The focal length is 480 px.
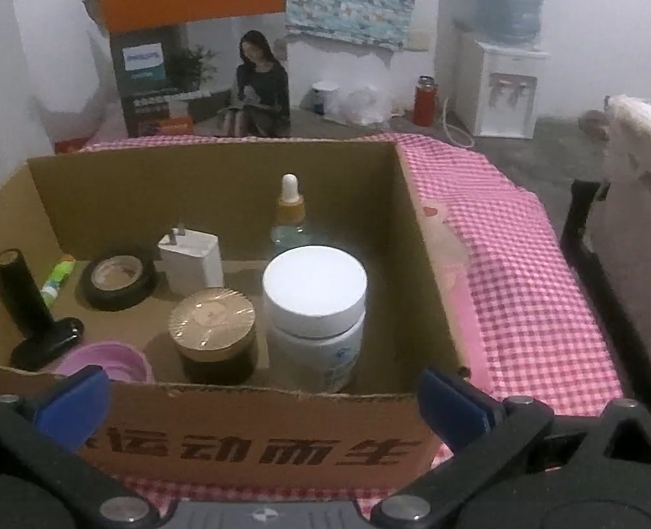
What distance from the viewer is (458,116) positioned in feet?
5.721

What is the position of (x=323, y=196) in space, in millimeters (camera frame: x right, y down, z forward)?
(-1, -52, 370)

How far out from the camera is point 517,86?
1534 mm

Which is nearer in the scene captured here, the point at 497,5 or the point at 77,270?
the point at 77,270

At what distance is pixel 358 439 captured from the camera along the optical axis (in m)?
0.211

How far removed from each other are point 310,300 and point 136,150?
0.208 m

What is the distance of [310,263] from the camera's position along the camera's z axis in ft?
0.807

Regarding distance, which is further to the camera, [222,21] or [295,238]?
[222,21]

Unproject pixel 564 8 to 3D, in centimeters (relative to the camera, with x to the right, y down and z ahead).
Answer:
(96.2, -97.2, 151.4)

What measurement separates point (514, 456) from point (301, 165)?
30.6cm

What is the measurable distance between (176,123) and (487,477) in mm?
1228

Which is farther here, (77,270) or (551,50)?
(551,50)

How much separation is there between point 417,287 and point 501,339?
0.114 m

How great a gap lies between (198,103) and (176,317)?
96.2 cm

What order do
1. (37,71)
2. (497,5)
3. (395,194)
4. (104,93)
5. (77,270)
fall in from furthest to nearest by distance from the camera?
(104,93), (497,5), (37,71), (77,270), (395,194)

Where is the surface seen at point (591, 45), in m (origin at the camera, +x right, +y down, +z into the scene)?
(1.112, -0.870, 1.600)

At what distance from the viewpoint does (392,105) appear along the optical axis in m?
1.773

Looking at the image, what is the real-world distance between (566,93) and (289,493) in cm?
199.7

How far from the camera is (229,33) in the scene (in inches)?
40.60

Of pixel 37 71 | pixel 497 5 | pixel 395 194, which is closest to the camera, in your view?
pixel 395 194

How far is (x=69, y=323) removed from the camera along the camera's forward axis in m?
0.330

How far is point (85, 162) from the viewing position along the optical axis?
345 mm

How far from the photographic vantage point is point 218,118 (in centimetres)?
117.1
